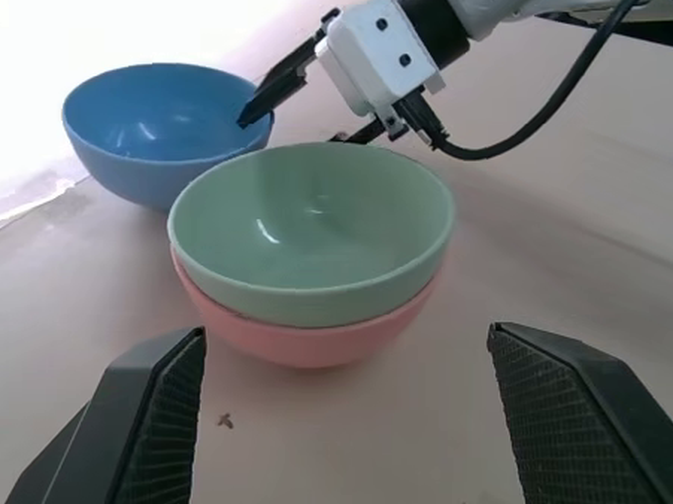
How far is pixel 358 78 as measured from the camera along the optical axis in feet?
0.957

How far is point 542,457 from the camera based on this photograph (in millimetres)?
85

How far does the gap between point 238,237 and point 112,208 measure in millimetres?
108

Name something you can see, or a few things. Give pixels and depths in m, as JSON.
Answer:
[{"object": "pink bowl", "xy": [303, 340], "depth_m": 0.242}]

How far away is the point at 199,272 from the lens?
0.240 metres

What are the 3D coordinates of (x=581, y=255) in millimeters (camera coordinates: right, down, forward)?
(144, 3, 359)

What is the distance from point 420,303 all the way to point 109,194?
9.25 inches

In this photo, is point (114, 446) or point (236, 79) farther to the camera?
point (236, 79)

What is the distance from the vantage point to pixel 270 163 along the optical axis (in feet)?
1.082

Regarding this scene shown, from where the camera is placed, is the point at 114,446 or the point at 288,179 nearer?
the point at 114,446

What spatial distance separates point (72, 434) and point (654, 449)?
0.214 ft

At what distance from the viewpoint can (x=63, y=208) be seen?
376 mm

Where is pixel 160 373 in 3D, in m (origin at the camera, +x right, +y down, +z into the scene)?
(-0.023, 0.016, 0.076)

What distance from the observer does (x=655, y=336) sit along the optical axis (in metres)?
0.313

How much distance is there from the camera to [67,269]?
0.331 m

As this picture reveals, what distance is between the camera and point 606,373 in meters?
0.076

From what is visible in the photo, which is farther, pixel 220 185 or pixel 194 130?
pixel 194 130

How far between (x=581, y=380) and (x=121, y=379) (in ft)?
0.192
